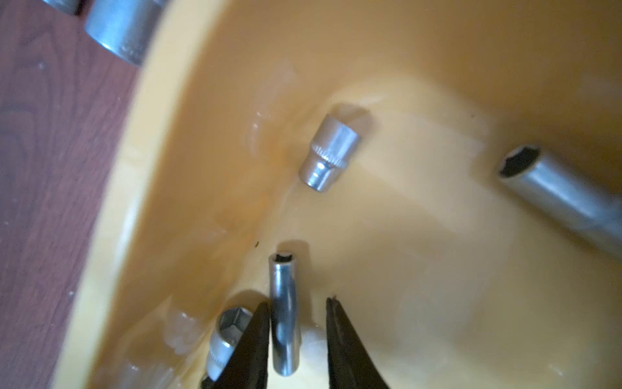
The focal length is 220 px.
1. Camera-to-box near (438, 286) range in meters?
0.088 metres
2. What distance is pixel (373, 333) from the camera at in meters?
0.094 metres
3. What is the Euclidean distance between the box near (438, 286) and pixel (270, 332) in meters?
0.072 metres
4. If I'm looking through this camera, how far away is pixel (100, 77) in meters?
0.091 metres
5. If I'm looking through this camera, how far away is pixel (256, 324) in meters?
0.080 metres
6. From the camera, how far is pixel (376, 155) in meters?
0.083 metres
